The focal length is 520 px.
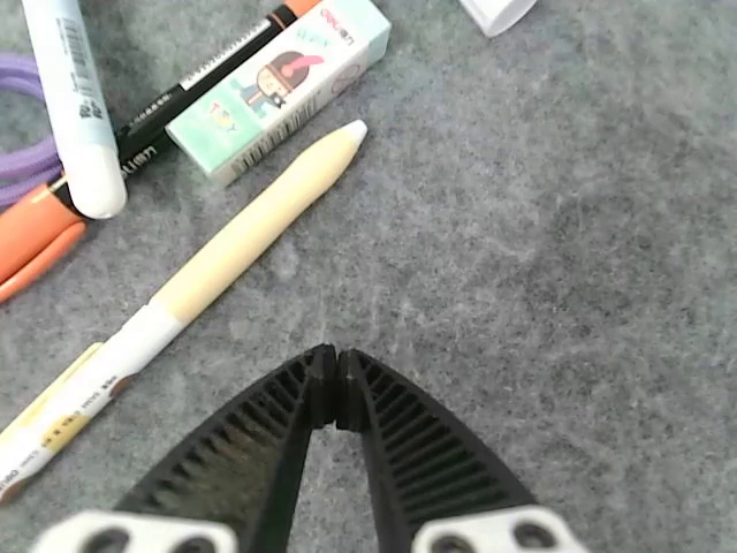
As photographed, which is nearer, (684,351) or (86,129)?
(86,129)

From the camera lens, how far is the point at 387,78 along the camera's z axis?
0.477ft

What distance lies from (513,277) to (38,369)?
12.5 centimetres

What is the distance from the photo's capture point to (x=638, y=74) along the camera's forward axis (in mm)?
150

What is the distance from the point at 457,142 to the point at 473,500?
0.314 ft

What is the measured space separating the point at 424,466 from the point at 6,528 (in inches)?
4.37

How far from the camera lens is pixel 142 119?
129mm

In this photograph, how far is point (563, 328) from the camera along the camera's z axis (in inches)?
5.49

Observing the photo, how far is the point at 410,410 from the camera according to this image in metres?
0.106

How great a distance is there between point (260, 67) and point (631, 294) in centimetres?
11.3

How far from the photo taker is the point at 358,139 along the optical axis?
0.449 ft

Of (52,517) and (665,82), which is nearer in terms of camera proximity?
(52,517)

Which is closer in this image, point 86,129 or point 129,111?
point 86,129

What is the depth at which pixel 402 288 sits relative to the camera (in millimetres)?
139

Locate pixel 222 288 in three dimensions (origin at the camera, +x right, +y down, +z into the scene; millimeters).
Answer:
(-39, 3, 131)

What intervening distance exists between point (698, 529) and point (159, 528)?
0.134 m

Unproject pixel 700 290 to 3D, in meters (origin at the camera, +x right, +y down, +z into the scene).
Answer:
(0.088, 0.004, 0.143)

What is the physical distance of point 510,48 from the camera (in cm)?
14.8

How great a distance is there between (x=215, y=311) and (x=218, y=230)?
2.1 cm

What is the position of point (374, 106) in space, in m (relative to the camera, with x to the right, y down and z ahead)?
(-0.001, -0.047, 0.144)

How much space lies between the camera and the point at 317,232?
139mm
